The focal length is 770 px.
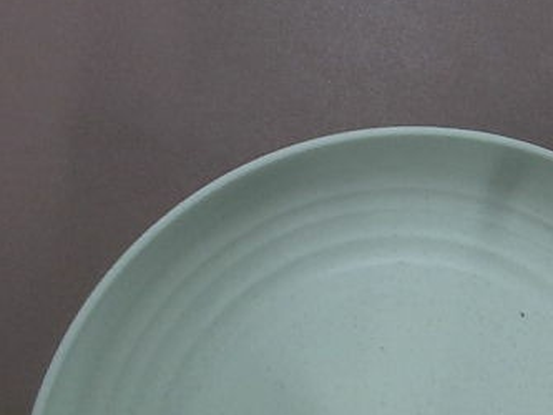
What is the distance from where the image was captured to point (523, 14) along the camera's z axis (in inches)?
10.04

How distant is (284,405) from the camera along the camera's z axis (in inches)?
9.45

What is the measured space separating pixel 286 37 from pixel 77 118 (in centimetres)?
7.4

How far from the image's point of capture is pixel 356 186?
23.6 centimetres

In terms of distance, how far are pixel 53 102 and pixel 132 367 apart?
0.298 ft

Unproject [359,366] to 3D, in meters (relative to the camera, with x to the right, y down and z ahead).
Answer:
(0.026, 0.050, 0.242)

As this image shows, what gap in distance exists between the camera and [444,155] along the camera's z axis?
23.1 cm

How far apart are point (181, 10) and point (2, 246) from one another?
0.097m

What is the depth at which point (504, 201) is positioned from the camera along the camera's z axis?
238mm

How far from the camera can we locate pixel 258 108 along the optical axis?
25.3 cm

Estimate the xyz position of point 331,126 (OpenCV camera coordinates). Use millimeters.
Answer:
(18, -27, 252)

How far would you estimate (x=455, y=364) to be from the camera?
0.242 m

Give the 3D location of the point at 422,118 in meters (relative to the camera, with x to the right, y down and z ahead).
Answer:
(0.048, -0.029, 0.253)

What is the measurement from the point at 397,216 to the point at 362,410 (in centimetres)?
6.2

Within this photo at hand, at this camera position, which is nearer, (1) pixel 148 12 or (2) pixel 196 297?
(2) pixel 196 297

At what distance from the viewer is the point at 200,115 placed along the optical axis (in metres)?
0.253

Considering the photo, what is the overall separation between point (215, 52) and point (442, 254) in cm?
10.0

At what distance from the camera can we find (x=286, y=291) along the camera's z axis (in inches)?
9.49

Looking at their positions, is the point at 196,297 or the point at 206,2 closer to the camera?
the point at 196,297

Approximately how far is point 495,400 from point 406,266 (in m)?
0.051
